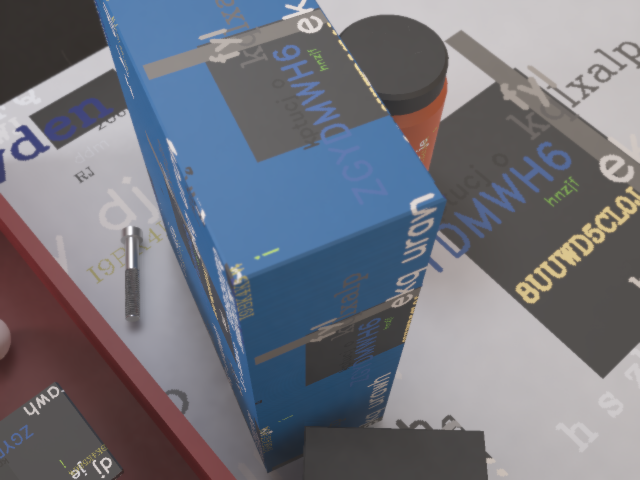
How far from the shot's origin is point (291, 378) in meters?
0.271

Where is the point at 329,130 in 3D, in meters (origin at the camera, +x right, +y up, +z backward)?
(0.003, 0.032, -0.218)

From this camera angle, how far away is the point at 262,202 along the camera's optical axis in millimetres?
205

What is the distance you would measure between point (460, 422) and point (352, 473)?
93 mm

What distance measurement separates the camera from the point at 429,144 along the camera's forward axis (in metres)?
0.393

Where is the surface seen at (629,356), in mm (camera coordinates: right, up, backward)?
(166, -62, -403)

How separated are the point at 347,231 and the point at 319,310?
39 mm

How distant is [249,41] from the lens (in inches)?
9.27

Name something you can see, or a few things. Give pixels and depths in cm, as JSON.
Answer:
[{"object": "box", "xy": [279, 203], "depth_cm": 20.5}]

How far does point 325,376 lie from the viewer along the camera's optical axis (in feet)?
0.937

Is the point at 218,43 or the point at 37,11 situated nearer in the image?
the point at 218,43

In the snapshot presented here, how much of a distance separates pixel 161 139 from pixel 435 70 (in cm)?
16.9

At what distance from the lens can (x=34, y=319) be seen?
404 mm

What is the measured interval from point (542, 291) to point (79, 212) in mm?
271

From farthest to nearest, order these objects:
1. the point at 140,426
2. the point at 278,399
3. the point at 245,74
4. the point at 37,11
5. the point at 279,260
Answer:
the point at 37,11
the point at 140,426
the point at 278,399
the point at 245,74
the point at 279,260

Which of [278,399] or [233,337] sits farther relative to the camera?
[278,399]

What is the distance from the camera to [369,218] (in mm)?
203

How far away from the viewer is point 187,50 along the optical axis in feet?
0.764
